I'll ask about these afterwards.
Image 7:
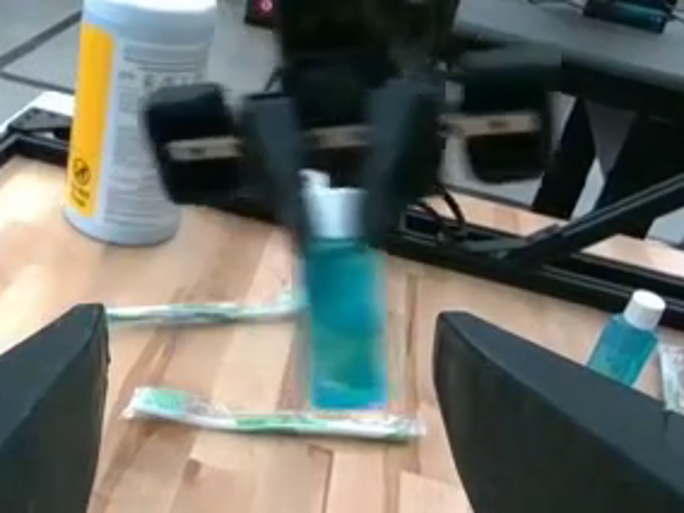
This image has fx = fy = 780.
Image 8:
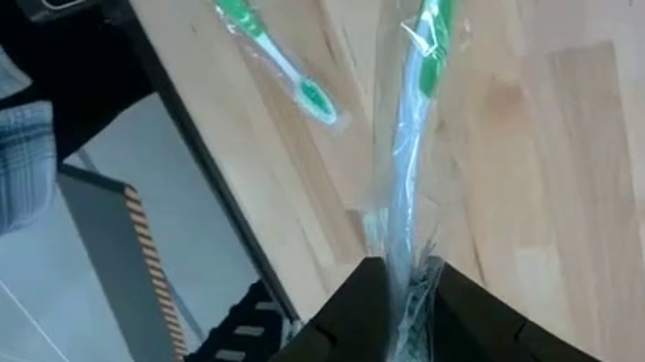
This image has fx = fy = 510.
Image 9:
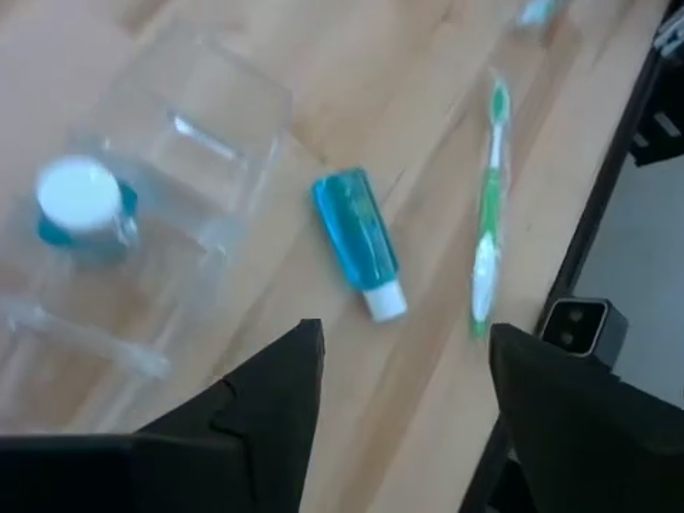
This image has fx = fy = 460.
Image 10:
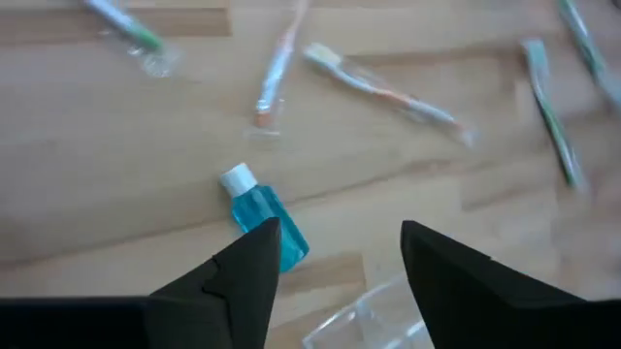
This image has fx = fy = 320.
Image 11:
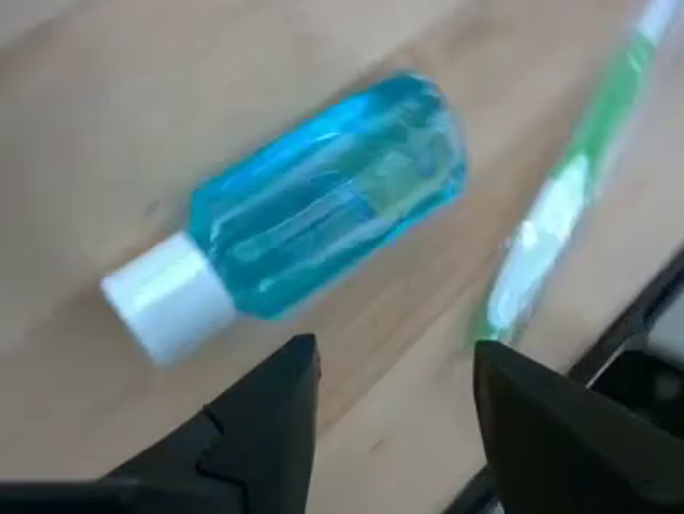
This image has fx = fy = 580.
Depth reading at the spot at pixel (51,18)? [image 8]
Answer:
31.5 centimeters.
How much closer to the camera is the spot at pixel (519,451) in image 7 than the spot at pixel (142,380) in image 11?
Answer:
4.7 centimeters.
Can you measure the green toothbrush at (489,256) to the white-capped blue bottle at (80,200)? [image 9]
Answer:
24.5 centimeters.
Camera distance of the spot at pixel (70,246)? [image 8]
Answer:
270.0 centimeters.
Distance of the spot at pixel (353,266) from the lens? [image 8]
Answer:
38.0 centimeters.
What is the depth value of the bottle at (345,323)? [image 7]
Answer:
32.2 centimeters.
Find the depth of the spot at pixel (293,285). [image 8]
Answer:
43.2 centimeters.
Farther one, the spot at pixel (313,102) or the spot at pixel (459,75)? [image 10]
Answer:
The spot at pixel (459,75).
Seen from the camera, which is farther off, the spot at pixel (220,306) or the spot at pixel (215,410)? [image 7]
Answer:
The spot at pixel (220,306).
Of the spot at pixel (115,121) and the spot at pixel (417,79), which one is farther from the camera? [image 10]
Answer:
The spot at pixel (417,79).
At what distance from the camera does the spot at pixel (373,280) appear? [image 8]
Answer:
9.3 centimeters.
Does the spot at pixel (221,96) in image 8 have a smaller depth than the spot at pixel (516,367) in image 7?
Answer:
No.
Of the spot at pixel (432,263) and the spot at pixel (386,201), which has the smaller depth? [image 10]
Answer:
The spot at pixel (432,263).
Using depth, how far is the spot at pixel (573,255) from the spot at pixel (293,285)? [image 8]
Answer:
22.9 centimeters.
